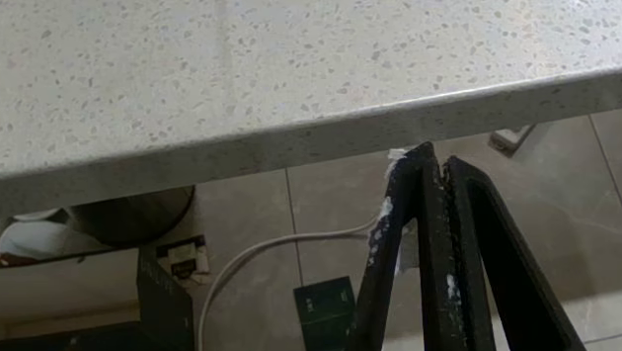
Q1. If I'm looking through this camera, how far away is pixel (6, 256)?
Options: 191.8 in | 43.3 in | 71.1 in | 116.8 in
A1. 43.3 in

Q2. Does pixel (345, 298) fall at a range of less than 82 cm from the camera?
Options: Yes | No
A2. No

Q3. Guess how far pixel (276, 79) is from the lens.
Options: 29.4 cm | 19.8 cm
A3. 29.4 cm

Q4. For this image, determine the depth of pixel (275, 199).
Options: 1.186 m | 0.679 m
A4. 1.186 m

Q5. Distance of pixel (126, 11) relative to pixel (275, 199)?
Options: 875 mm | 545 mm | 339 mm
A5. 875 mm

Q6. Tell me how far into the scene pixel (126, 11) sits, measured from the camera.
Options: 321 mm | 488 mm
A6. 321 mm

